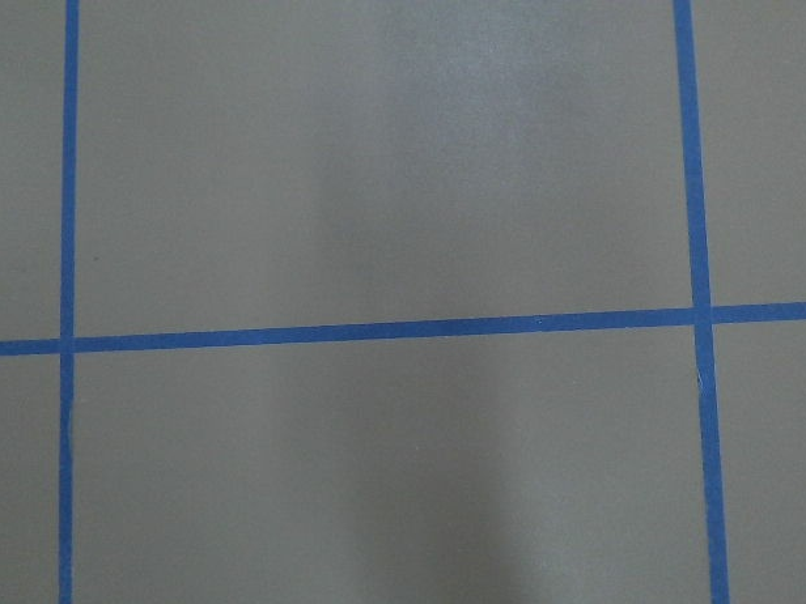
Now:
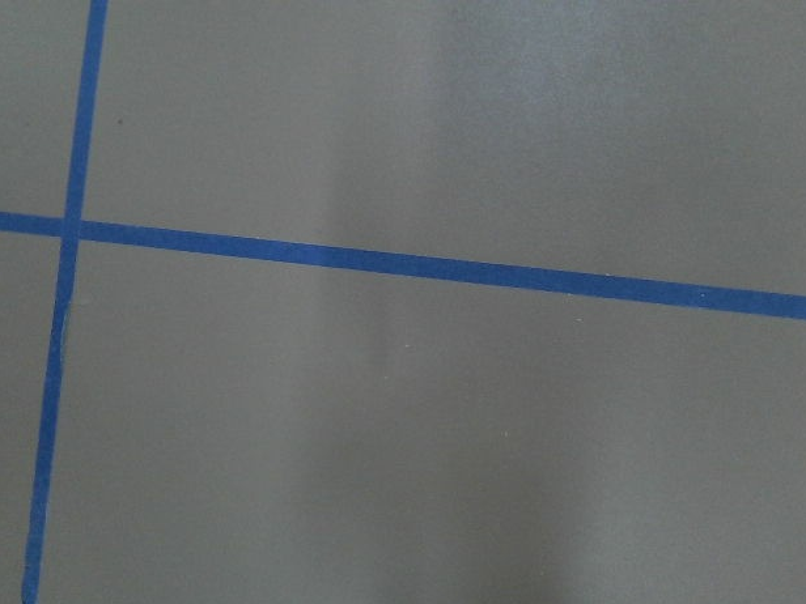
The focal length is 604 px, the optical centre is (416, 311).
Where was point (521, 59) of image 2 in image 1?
[385, 173]
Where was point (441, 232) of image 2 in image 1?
[347, 305]
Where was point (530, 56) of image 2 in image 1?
[391, 171]
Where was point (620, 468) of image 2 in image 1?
[505, 459]
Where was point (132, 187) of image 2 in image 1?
[111, 307]
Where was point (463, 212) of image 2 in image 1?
[361, 288]
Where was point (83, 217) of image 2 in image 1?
[75, 335]
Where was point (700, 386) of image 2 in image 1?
[550, 388]
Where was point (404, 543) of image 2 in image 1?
[356, 546]
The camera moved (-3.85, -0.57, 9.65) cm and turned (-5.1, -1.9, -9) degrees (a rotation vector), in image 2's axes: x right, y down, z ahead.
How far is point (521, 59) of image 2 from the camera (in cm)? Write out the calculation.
Same point in image 1: (385, 173)
Lens distortion: small
Corrected for the turn = (385, 173) rotated by (5.1, 1.9, 9) degrees = (431, 114)
Parallax in x = 431 - 521 = -90 px
Pixels from centre = 431 - 416 = 15 px
Depth = (focal length * move right - pixels from centre * move ahead) / parallax = (604 * (-3.85) - 15 * 9.65) / (-90) = (-2325.4 - 144.75) / (-90) = -2470.15 / (-90) = 27.4 cm
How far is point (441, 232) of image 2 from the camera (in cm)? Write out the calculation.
Same point in image 1: (347, 305)
Lens distortion: small
Corrected for the turn = (347, 305) rotated by (5.1, 1.9, 9) degrees = (373, 242)
Parallax in x = 373 - 441 = -68 px
Pixels from centre = 373 - 416 = -43 px
Depth = (focal length * move right - pixels from centre * move ahead) / parallax = (604 * (-3.85) - (-43) * 9.65) / (-68) = (-2325.4 - (-414.95)) / (-68) = -1910.45 / (-68) = 28.1 cm
